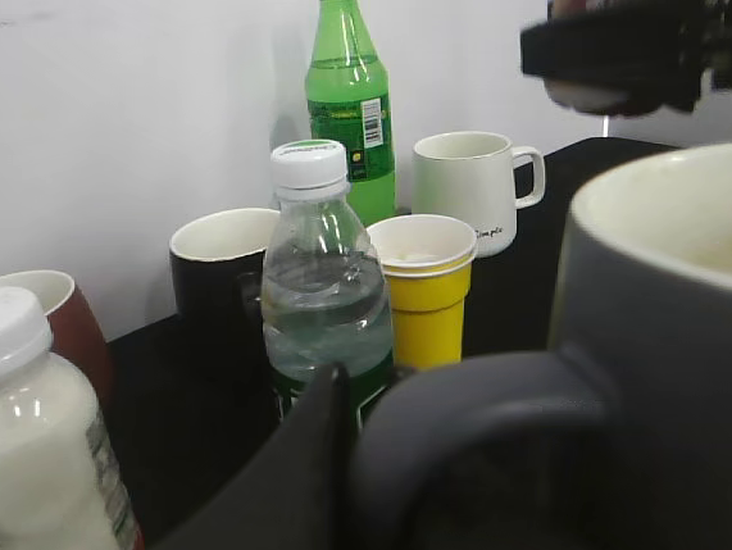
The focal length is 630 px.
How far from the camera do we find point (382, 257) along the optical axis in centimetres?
40.4

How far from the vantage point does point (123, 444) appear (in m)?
0.352

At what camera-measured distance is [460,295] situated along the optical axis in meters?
0.370

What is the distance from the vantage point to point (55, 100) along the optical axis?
0.387 m

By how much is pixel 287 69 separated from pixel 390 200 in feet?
0.439

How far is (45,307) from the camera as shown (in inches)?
14.11

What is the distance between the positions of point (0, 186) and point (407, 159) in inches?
13.64

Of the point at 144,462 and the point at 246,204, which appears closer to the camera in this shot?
the point at 144,462

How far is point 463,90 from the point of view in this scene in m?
0.625

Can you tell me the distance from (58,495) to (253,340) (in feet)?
0.524

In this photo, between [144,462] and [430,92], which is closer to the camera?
[144,462]

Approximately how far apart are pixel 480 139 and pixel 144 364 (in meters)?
0.332

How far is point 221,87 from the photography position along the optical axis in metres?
0.457

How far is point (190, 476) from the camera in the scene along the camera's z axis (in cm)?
32.6

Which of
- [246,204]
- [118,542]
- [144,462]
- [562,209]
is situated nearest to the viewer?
[118,542]

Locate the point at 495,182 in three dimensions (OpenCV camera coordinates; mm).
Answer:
(104, -74, 507)

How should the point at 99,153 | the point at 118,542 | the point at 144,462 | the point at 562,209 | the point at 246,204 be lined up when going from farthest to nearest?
the point at 562,209 → the point at 246,204 → the point at 99,153 → the point at 144,462 → the point at 118,542

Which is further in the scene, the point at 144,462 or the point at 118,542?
the point at 144,462

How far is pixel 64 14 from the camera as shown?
1.231ft

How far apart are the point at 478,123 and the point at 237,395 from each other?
0.408 meters

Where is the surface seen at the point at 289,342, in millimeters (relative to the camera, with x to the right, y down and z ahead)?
(-33, 29, 270)

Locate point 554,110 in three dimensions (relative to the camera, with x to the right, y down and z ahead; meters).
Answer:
(0.219, -0.191, 0.733)

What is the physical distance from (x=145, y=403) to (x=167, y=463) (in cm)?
5.8
